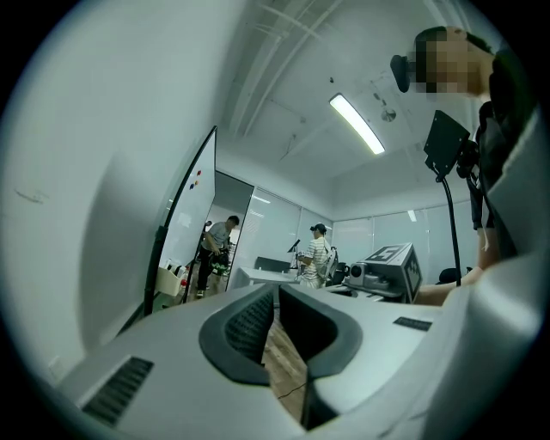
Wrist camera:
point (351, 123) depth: 122.8 cm.
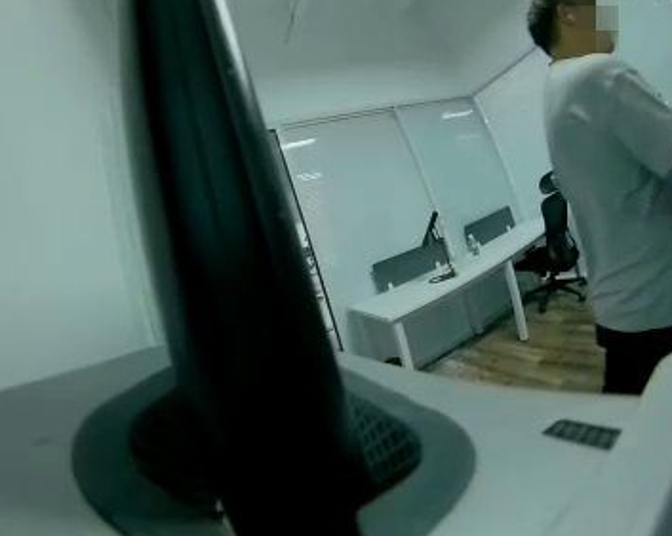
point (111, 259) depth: 94.4 cm.
